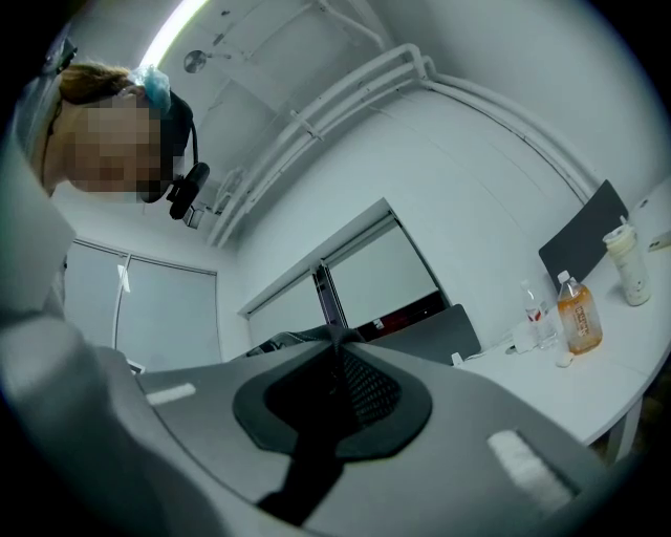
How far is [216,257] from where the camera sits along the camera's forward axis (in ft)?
6.334

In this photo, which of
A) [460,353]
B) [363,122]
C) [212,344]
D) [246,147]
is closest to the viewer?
[460,353]

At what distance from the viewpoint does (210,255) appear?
6.126 feet

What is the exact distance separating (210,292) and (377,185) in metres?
2.199

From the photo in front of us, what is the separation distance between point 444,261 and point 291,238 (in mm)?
1210

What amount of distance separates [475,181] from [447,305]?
74.1cm

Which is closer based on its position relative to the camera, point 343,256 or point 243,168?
point 343,256

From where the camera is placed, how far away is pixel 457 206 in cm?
69.9

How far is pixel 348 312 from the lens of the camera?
115.6cm

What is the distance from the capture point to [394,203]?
90.8 cm

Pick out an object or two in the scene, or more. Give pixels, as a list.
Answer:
- white bottle [629, 264]
- white desk [618, 361]
- red label [538, 314]
- dark upright panel [582, 240]

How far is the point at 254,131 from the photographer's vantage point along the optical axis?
1.575 metres

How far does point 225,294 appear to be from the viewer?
5.934ft

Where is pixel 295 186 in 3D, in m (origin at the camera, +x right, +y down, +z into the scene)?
(-0.467, -0.897, 1.608)

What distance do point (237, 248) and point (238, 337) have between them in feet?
4.391

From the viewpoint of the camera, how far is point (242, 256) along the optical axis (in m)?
2.017

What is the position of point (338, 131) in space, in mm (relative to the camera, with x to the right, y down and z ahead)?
(9, -1434, 1370)

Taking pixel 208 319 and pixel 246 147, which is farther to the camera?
pixel 246 147
